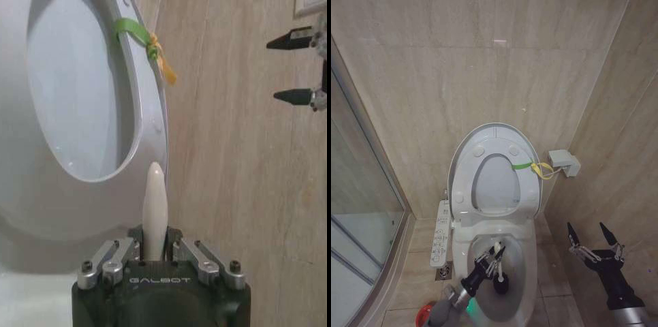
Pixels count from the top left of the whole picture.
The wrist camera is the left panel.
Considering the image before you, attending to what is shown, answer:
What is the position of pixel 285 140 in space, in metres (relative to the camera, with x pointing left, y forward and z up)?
(-0.339, 0.643, 0.047)

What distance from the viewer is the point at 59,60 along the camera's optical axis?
0.353m

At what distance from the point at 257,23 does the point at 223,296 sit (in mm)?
824

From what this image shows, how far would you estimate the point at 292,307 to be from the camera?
548 mm

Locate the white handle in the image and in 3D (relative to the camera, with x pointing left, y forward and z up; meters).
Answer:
(154, 208), at (0.008, 0.180, -0.028)

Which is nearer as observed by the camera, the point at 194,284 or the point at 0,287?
the point at 194,284

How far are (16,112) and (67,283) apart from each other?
0.683 feet

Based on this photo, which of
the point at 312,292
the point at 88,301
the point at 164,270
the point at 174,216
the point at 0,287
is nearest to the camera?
the point at 88,301

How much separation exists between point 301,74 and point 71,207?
2.231 feet

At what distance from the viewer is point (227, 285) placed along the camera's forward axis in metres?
0.123

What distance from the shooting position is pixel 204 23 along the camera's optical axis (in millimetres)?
894

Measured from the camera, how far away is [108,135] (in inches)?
16.88

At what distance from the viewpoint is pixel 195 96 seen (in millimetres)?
834

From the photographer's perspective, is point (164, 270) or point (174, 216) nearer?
point (164, 270)

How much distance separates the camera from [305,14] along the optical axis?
0.696 metres

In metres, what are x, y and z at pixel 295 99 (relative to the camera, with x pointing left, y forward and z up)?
(-0.255, 0.450, 0.094)

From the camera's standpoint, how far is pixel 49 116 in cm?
32.9

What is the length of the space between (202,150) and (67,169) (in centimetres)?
55.5
